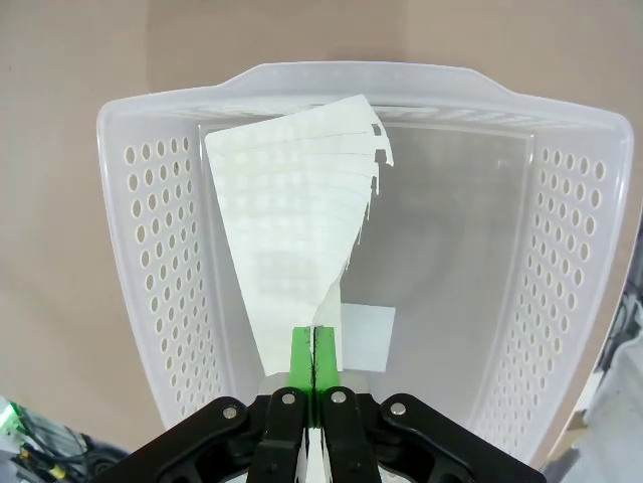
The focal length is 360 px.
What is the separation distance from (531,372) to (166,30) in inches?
11.22

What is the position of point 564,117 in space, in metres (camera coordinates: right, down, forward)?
(0.085, -0.047, 0.103)

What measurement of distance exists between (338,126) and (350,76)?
22mm

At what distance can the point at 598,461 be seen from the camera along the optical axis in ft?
3.54

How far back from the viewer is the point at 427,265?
0.20 m

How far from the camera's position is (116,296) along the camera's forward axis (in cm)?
24.1

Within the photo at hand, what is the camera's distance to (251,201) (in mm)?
148

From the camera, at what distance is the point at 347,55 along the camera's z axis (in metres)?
0.17

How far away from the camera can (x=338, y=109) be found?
123 mm

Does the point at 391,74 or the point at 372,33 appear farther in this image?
the point at 372,33

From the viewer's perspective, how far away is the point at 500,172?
0.18m

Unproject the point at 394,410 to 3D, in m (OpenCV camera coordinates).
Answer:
(0.020, 0.043, 0.091)

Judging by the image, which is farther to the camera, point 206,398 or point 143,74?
point 206,398

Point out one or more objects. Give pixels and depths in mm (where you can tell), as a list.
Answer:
- paper [301,200]
- basket [152,252]: 161 mm

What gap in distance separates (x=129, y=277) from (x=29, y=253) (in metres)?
0.19

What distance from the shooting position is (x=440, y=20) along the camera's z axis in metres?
0.16

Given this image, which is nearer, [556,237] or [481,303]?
[556,237]
